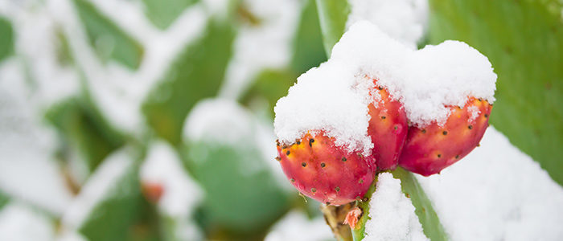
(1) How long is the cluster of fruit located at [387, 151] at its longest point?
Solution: around 108 mm
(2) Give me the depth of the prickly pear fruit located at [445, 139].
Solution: around 442 mm
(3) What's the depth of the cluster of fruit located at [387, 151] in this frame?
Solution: around 440 mm
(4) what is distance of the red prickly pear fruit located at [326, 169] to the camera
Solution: around 420 mm
